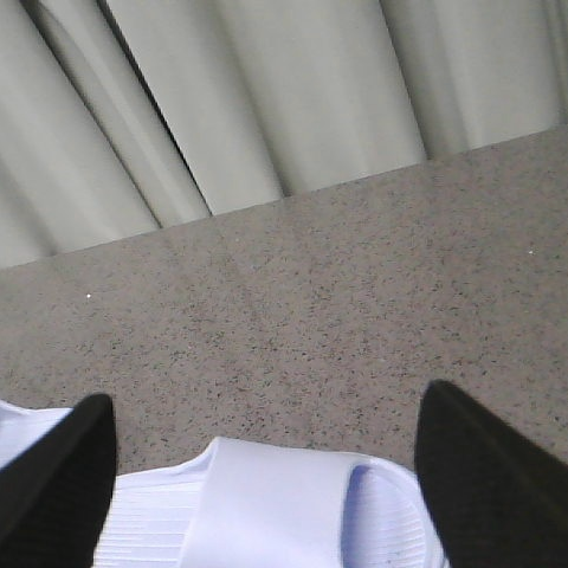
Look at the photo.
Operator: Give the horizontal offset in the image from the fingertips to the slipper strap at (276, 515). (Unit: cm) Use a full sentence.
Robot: With respect to the gripper tips, the lateral displacement of the slipper strap at (276, 515) is 0.5cm to the right.
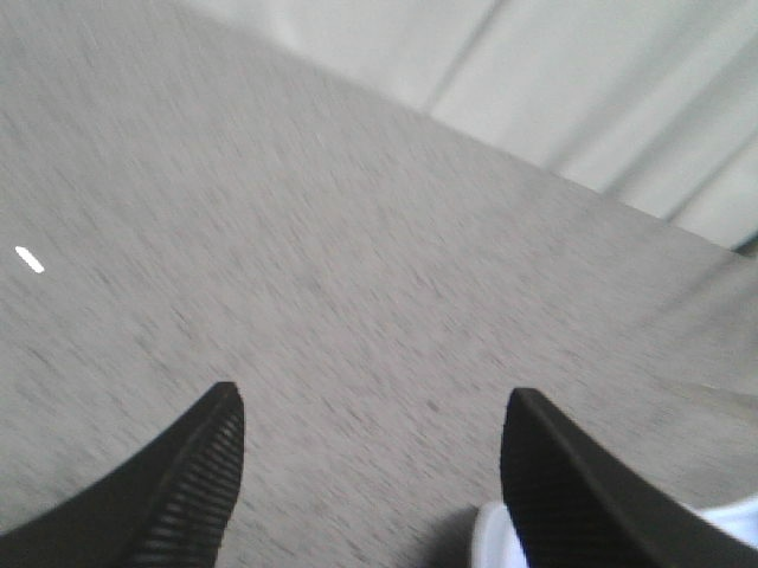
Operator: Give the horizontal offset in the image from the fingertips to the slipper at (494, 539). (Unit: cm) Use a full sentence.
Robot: With respect to the gripper tips, the lateral displacement of the slipper at (494, 539) is 4.3cm to the right.
